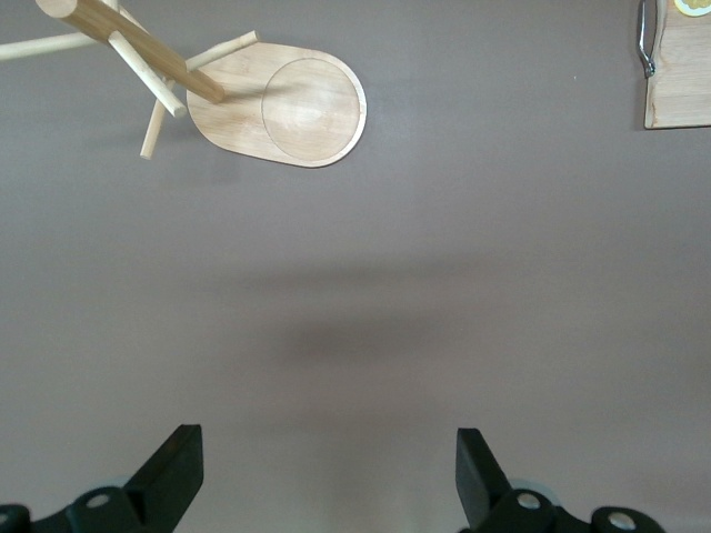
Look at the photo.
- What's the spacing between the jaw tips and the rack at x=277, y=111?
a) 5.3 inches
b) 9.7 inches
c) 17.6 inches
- c)
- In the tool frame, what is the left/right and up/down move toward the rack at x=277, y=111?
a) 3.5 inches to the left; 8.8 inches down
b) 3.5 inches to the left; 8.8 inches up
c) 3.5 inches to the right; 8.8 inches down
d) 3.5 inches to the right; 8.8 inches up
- b)
